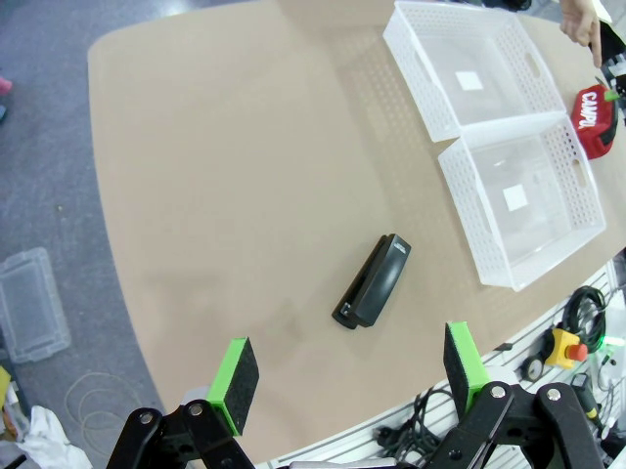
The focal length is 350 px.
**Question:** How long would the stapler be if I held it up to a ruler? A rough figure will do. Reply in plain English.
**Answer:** The true length of the stapler, not its pixel size, is 12 cm.

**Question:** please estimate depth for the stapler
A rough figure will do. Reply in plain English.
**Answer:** The range from the camera to the stapler is 38 cm.

